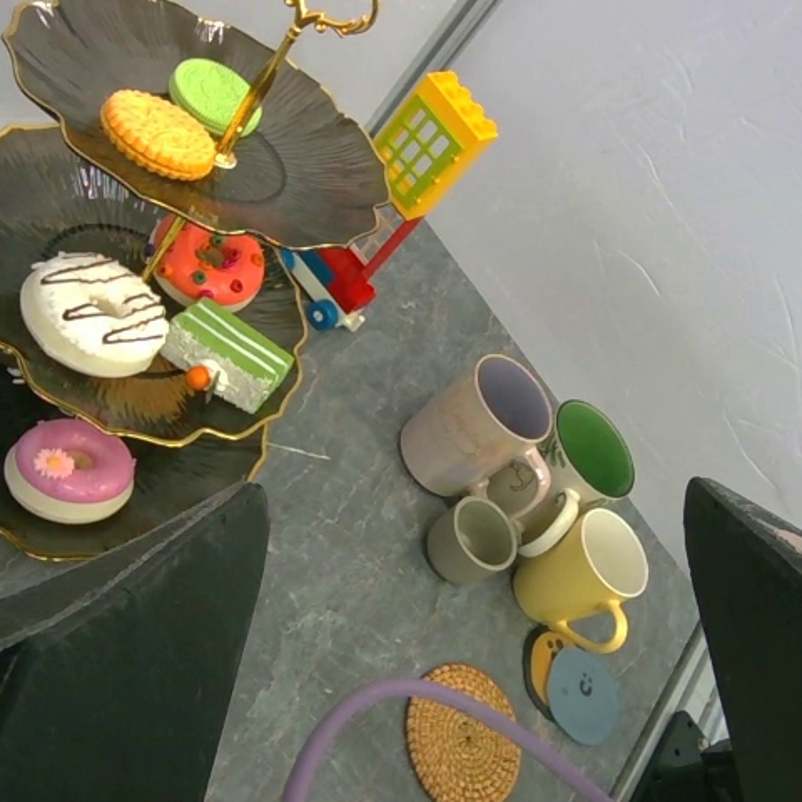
The green cake lies to the gripper's left.
Along the tool axis, the green cake sits beyond the tool tip by 19.6 centimeters.
